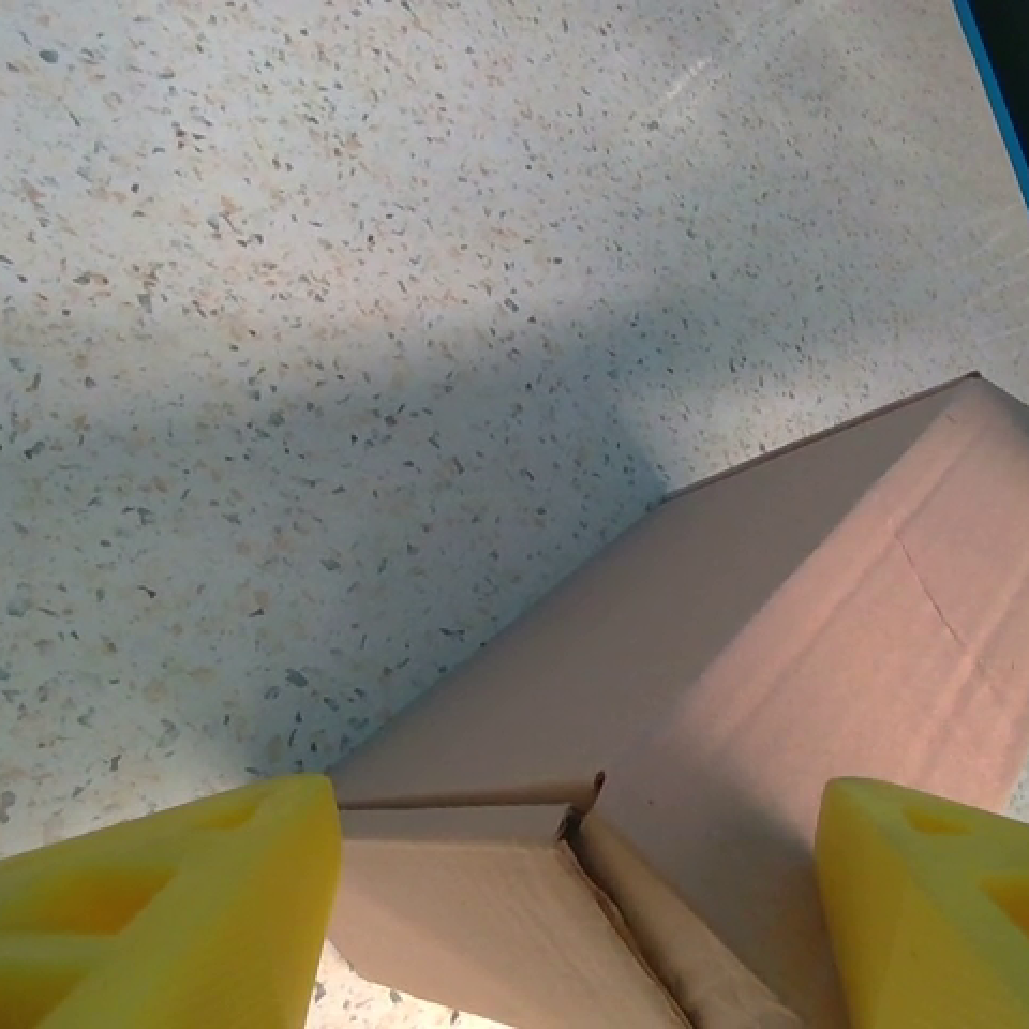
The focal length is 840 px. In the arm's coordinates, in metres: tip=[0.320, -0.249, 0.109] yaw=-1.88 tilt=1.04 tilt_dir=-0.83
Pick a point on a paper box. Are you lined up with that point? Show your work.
Paper box: at (822, 622)
Where the gripper would land if it went straight down: (575, 819)
Offset right in the picture ≈ 0.041 m
Offset up in the picture ≈ 0.028 m
Picture right, in the arm's axes = (cos(yaw), sin(yaw)) = (cos(-1.88), sin(-1.88)) = (-0.304, -0.953)
Picture up, in the arm's axes = (-sin(yaw), cos(yaw)) = (0.953, -0.304)
Move = offset right × picture right + offset up × picture up = 0.041 × (-0.304, -0.953) + 0.028 × (0.953, -0.304) = (0.014, -0.048) m
Target = tip + move = (0.320, -0.249) + (0.014, -0.048) = (0.334, -0.297) m
Length of the move = √(0.014² + (-0.048)²) = 0.050 m
Lined up (within 0.02 m)? 0.050 ≥ 0.02, so no
